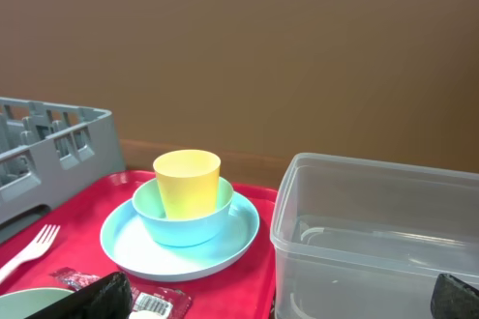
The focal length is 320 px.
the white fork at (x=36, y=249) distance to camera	343 millimeters.
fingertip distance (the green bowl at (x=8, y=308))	261 millimeters.
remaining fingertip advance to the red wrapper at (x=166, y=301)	144 millimeters.
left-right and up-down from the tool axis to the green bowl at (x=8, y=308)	209 millimeters to the left, then 121 millimeters down.
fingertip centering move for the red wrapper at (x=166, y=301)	108 millimeters to the left, then 159 millimeters down.
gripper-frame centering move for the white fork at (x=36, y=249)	272 millimeters to the left, then 148 millimeters down.
